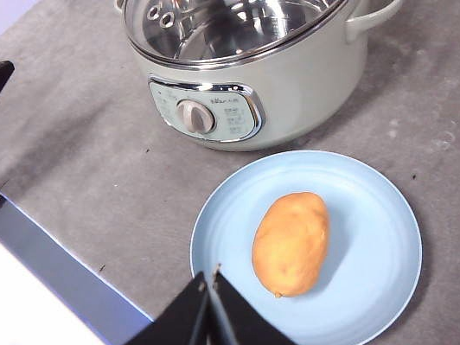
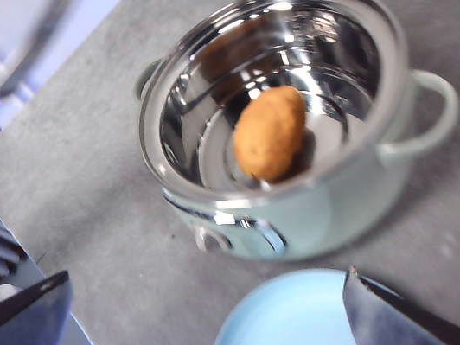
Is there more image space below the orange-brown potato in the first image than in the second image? No
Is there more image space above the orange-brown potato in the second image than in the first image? No
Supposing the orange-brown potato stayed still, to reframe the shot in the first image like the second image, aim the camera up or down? Down
